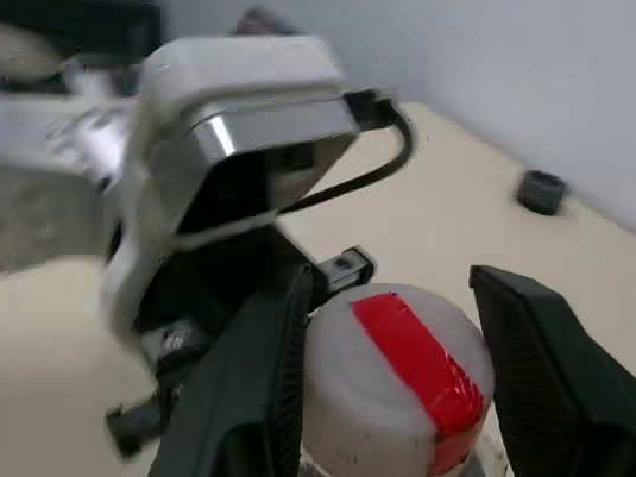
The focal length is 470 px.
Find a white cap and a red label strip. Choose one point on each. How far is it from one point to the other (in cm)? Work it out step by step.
White cap: pixel (400, 369), depth ≈ 8.4 cm
Red label strip: pixel (449, 396), depth ≈ 8.0 cm
Gap across the image ≈ 0.9 cm
Depth gap = 8.4 - 8.0 = 0.4 cm
Distance = sqrt(gap across the image^2 + depth gap^2) = sqrt(0.9^2 + 0.4^2) = 1.0 cm
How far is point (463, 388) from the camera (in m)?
0.081
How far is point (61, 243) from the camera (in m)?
0.185
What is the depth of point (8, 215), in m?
0.171
